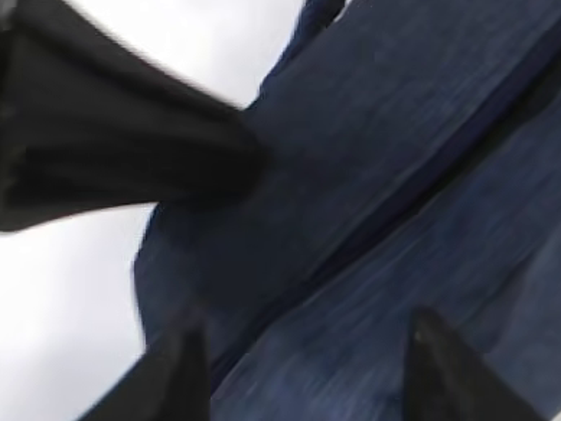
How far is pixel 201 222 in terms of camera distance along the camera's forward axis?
8.13 inches

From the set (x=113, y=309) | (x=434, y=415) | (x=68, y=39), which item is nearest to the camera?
(x=434, y=415)

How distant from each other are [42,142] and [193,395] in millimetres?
97

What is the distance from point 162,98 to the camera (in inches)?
7.68

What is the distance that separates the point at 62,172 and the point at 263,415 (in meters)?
0.081

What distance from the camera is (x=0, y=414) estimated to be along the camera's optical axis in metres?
0.403

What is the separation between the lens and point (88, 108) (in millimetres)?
183

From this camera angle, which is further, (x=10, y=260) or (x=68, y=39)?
(x=10, y=260)

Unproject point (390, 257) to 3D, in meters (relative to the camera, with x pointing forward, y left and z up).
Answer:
(0.173, -0.027, -0.012)

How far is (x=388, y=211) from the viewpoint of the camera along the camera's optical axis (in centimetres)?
17.2

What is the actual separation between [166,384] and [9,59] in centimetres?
11.2

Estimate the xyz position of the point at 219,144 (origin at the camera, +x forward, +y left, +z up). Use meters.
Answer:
(0.196, 0.017, 0.018)

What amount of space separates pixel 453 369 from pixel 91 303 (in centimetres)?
34.9

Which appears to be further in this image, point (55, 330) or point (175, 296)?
point (55, 330)

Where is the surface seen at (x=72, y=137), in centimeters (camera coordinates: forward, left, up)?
(18.2, 5.3, 1.8)

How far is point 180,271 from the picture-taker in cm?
20.7

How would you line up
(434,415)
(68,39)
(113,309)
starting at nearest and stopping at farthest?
(434,415)
(68,39)
(113,309)

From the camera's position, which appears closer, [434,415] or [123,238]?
[434,415]

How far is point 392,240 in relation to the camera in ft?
0.573

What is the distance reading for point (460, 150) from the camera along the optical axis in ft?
0.544

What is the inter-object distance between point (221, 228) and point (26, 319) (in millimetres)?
263

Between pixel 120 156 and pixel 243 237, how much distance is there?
1.55 inches

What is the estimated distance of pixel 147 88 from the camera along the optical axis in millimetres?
193
